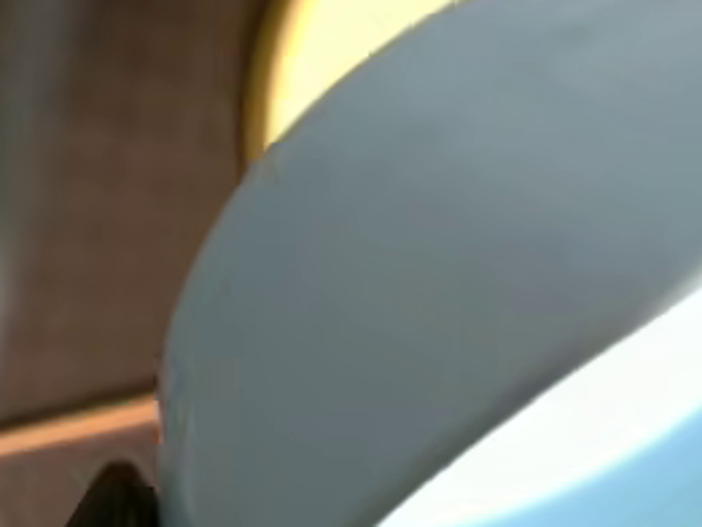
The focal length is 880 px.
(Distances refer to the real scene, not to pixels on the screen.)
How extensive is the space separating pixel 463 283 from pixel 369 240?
0.01m

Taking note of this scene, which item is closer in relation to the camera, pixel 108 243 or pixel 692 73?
pixel 692 73

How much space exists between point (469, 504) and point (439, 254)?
78 mm

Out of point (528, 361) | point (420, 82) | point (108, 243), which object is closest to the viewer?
point (528, 361)

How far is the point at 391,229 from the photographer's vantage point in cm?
7.3

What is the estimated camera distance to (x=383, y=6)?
0.35 metres

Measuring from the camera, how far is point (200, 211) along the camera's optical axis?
29.1 cm

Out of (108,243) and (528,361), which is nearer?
(528,361)

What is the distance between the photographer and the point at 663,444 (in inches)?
5.56

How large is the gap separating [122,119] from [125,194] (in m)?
0.02

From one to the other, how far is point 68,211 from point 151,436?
8.6 centimetres

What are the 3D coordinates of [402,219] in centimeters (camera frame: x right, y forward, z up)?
(0.4, 7.3, 0.4)

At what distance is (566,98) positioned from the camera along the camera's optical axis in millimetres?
73

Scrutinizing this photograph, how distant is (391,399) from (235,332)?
0.072 ft

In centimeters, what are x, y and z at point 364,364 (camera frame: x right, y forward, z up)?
(0.1, 6.8, -0.7)

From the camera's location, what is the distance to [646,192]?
6.4 centimetres

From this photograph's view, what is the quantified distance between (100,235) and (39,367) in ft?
0.14

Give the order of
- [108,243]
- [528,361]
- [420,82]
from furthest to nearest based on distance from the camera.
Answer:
[108,243] → [420,82] → [528,361]

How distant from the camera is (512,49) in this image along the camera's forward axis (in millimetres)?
80

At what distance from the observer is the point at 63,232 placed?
0.814ft

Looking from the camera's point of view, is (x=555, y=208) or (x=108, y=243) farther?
(x=108, y=243)

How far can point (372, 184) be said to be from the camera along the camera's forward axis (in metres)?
0.08

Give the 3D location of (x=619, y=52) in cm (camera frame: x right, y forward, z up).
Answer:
(2.1, 7.5, 1.7)
